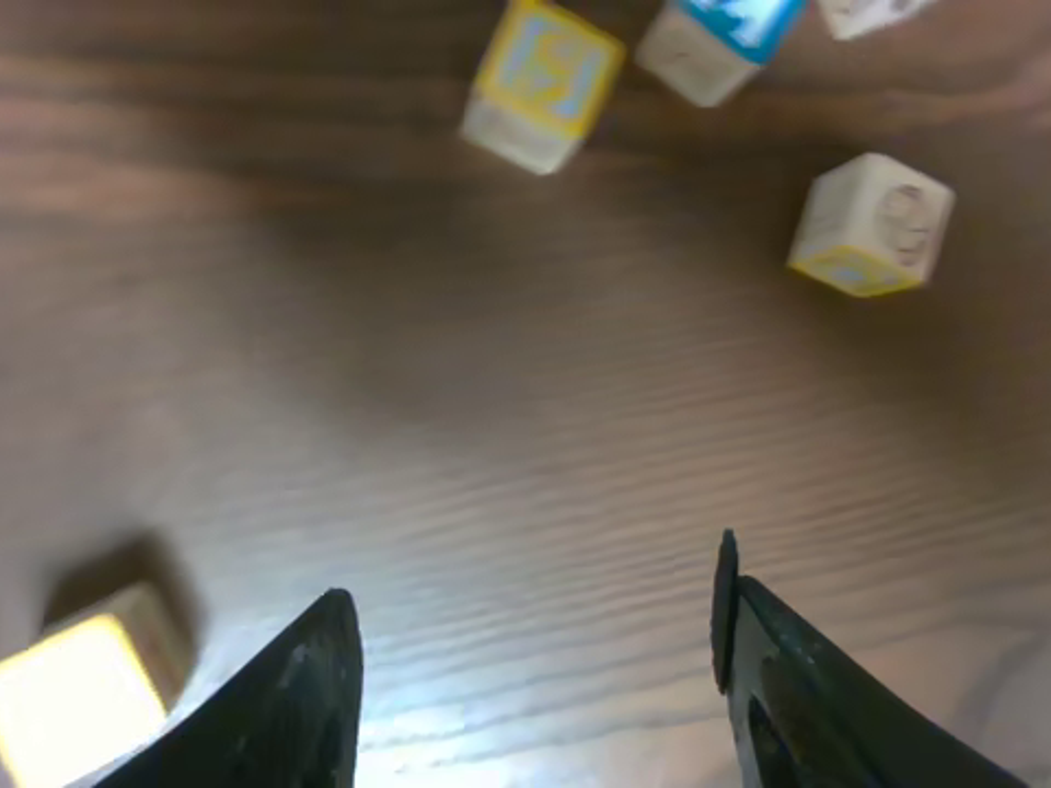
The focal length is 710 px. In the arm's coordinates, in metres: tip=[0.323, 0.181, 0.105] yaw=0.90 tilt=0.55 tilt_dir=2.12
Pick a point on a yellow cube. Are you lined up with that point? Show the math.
Yellow cube: pixel (71, 699)
Going straight down, the gripper lands at: (447, 544)
Gap right in the picture ≈ -0.086 m
Gap up in the picture ≈ -0.029 m
Picture right, in the arm's axes = (cos(yaw), sin(yaw)) = (cos(0.90), sin(0.90)) = (0.622, 0.783)
Picture up, in the arm's axes = (-sin(yaw), cos(yaw)) = (-0.783, 0.622)
Move = gap right × picture right + gap up × picture up = -0.086 × (0.622, 0.783) + (-0.029) × (-0.783, 0.622) = (-0.031, -0.085) m
Goal = tip + move = (0.323, 0.181) + (-0.031, -0.085) = (0.292, 0.096) m
Distance to move = √((-0.031)² + (-0.085)²) = 0.090 m
Lined up (within 0.02 m)? 0.090 ≥ 0.02, so no
